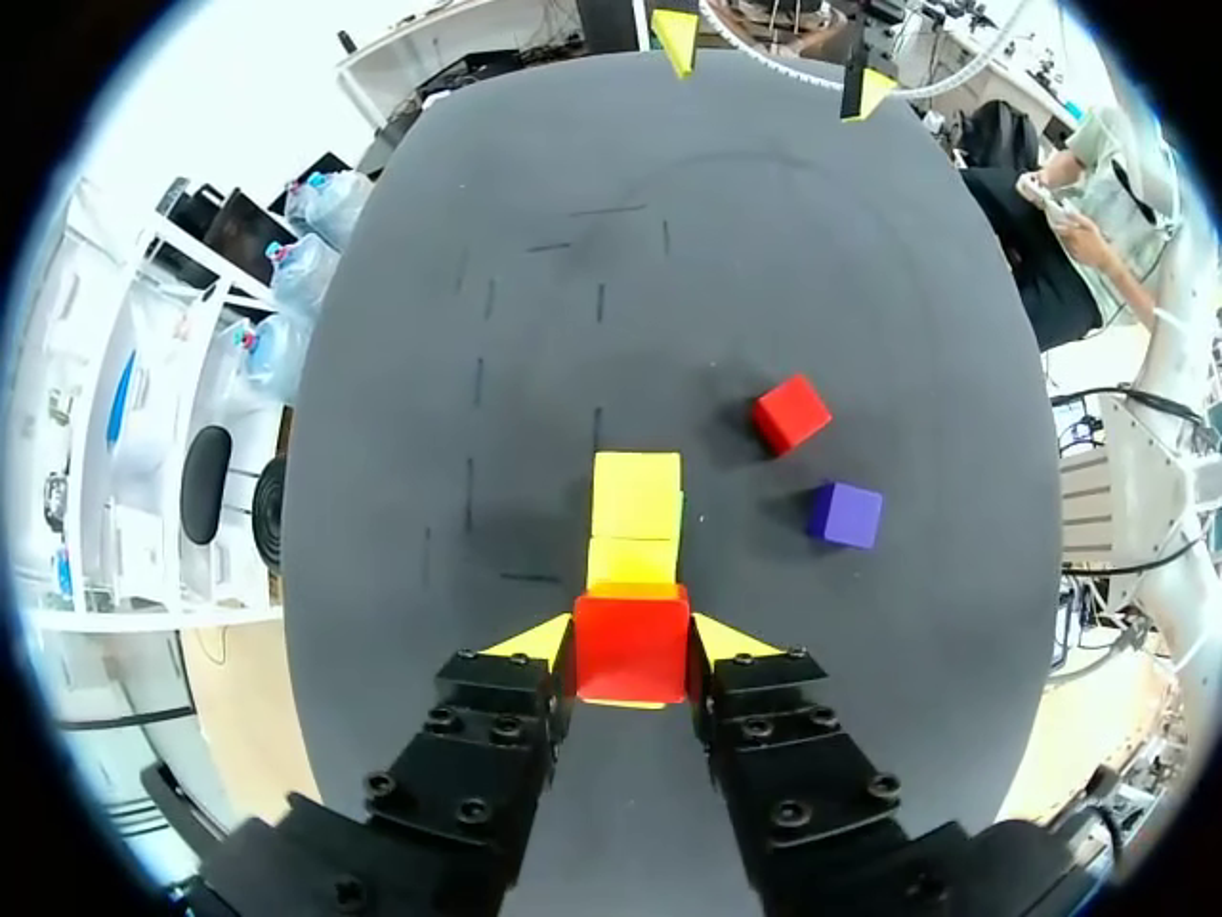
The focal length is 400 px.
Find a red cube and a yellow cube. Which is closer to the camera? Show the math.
Red cube: at (791, 411), depth ≈ 19.9 cm
Yellow cube: at (617, 558), depth ≈ 13.8 cm
Depths: 13.8 < 19.9
Answer: yellow cube
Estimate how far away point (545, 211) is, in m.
0.278
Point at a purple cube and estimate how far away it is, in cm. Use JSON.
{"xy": [846, 511], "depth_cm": 18.6}
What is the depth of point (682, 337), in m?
0.244
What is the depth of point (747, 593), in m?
0.214
